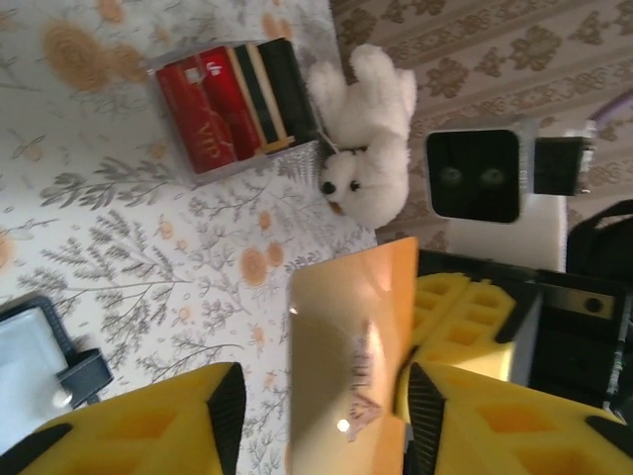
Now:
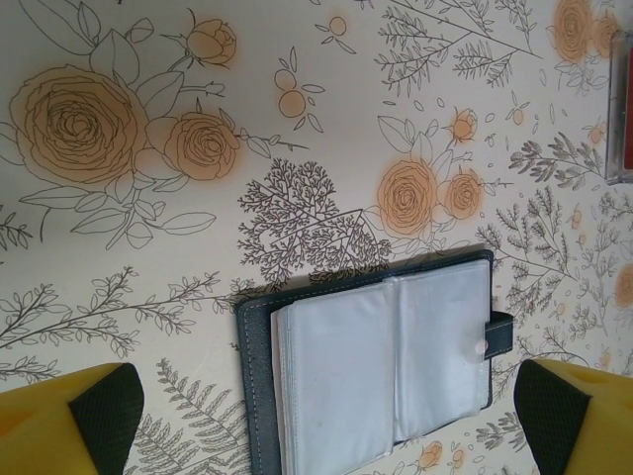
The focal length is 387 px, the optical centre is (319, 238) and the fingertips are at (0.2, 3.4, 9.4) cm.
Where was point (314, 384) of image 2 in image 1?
out of view
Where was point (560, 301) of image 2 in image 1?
[180, 307]
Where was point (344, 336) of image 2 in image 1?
out of view
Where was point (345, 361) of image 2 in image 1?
out of view
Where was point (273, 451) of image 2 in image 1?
out of view
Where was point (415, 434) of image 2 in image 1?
out of view
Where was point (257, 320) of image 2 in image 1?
out of view
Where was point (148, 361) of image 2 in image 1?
out of view
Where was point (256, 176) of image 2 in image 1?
out of view
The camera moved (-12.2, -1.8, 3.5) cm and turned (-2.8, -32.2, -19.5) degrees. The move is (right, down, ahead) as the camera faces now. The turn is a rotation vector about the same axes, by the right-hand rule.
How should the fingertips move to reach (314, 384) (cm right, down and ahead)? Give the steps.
In image 1: out of view, so can't triangulate
Depth ≈ 17.7 cm
Right of the camera = (x − centre x) × depth / focal length = (314 − 319) × 17.7 / 387 = -0.2 cm
Down from the camera = (y − centre y) × depth / focal length = (384 − 238) × 17.7 / 387 = 6.7 cm
Offset = (right, down, depth) − fingertips = (-0.2, 6.7, 17.7) − (0.2, 3.4, 9.4) = (-0.4, 3.3, 8.3) cm
Is that point where the fingertips would close? no
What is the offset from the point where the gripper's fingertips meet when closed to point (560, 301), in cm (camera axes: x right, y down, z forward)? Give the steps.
In image 1: (180, 307)
Lens distortion: small
Corrected for the turn = (180, 307) rotated by (2.8, 32.2, 19.5) degrees = (389, 273)
Parallax in x = 389 − 560 = -171 px
Pixels from centre = 389 − 319 = 70 px
Depth = (focal length × move right − pixels from centre × move ahead) / parallax = (387 × (-12.2) − 70 × 3.5) / (-171) = (-4721.4 − 245) / (-171) = -4966.4 / (-171) = 29.0 cm
Right of the camera ≈ 18.3 cm
Down from the camera ≈ 4.8 cm
Offset = (right, down, depth) − fingertips = (18.3, 4.8, 29.0) − (0.2, 3.4, 9.4) = (18.1, 1.4, 19.6) cm
Is that point where the fingertips would close? no
